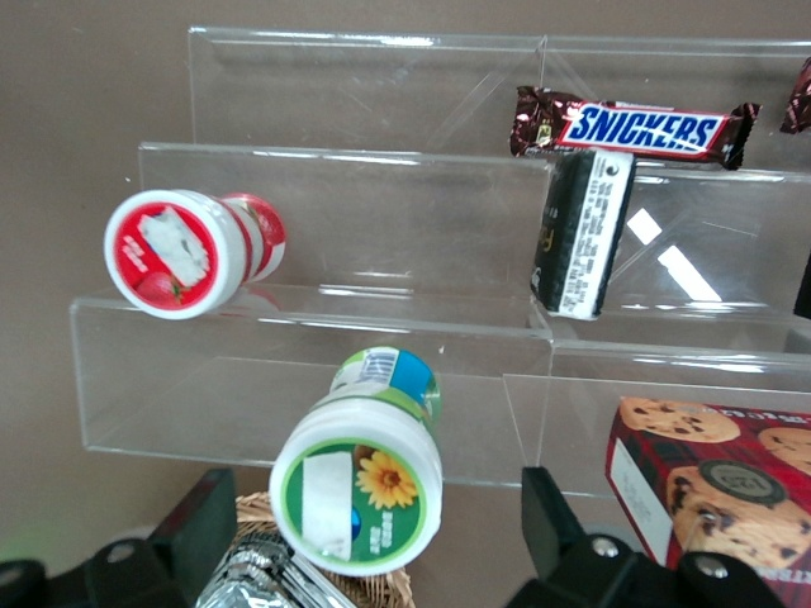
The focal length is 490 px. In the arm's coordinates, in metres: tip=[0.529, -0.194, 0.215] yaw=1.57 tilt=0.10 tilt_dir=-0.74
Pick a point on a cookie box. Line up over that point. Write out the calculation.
Cookie box: pixel (710, 475)
Going straight down, the gripper lands at: (380, 472)
Offset right in the image ≈ 0.110 m
Offset up in the image ≈ -0.008 m
Image right, in the arm's axes = (cos(yaw), sin(yaw)) = (cos(1.57), sin(1.57)) = (0.001, 1.000)
Image up, in the arm's axes = (-sin(yaw), cos(yaw)) = (-1.000, 0.001)
Move = offset right * image right + offset up * image up = 0.110 * (0.001, 1.000) + (-0.008) * (-1.000, 0.001) = (0.008, 0.110) m
Target = tip + move = (0.529, -0.194) + (0.008, 0.110) = (0.537, -0.084) m
Length of the move = sqrt(0.008^2 + 0.110^2) = 0.110 m
Already lined up (within 0.02 m)? 0.110 >= 0.02, so no
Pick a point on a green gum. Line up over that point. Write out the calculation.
Green gum: pixel (364, 470)
Going straight down, the gripper lands at: (380, 472)
Offset right in the image ≈ -0.004 m
Offset up in the image ≈ 0.005 m
Image right, in the arm's axes = (cos(yaw), sin(yaw)) = (cos(1.57), sin(1.57)) = (0.001, 1.000)
Image up, in the arm's axes = (-sin(yaw), cos(yaw)) = (-1.000, 0.001)
Move = offset right * image right + offset up * image up = -0.004 * (0.001, 1.000) + 0.005 * (-1.000, 0.001) = (-0.005, -0.004) m
Target = tip + move = (0.529, -0.194) + (-0.005, -0.004) = (0.524, -0.198) m
Length of the move = sqrt((-0.005)^2 + (-0.004)^2) = 0.006 m
Already lined up (within 0.02 m)? 0.006 < 0.02, so yes
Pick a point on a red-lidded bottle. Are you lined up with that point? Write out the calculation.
Red-lidded bottle: pixel (191, 251)
Going straight down, the gripper lands at: (380, 472)
Offset right in the image ≈ -0.083 m
Offset up in the image ≈ 0.067 m
Image right, in the arm's axes = (cos(yaw), sin(yaw)) = (cos(1.57), sin(1.57)) = (0.001, 1.000)
Image up, in the arm's axes = (-sin(yaw), cos(yaw)) = (-1.000, 0.001)
Move = offset right * image right + offset up * image up = -0.083 * (0.001, 1.000) + 0.067 * (-1.000, 0.001) = (-0.067, -0.083) m
Target = tip + move = (0.529, -0.194) + (-0.067, -0.083) = (0.462, -0.277) m
Length of the move = sqrt((-0.067)^2 + (-0.083)^2) = 0.107 m
Lined up (within 0.02 m)? 0.107 >= 0.02, so no
